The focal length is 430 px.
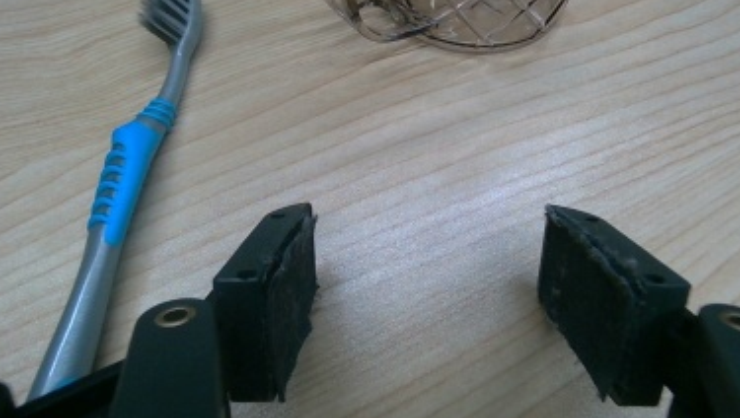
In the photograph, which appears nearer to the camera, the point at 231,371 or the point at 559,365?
the point at 231,371

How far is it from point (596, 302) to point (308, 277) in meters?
0.054

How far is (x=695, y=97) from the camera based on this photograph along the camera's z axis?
0.451 feet

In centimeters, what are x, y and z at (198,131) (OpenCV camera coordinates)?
(-5.3, -2.4, 13.6)

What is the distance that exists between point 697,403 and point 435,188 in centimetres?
7.8

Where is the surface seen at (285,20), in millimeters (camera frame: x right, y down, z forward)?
(-32, -71, 163)

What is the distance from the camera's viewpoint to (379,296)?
10.6cm

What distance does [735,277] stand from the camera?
0.105 metres

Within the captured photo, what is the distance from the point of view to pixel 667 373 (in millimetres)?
63

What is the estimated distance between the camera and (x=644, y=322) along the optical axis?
6.3 cm

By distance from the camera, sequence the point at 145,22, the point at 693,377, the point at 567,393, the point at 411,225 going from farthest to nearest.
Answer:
the point at 145,22, the point at 411,225, the point at 567,393, the point at 693,377

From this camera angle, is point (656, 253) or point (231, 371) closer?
point (231, 371)

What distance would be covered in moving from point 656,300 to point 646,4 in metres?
0.153

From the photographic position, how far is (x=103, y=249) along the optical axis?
104mm

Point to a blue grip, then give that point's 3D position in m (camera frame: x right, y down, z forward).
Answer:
(127, 162), at (-0.063, -0.012, 0.113)

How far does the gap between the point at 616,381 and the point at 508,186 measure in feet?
0.212

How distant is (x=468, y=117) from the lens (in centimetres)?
13.6

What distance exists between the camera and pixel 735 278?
105mm
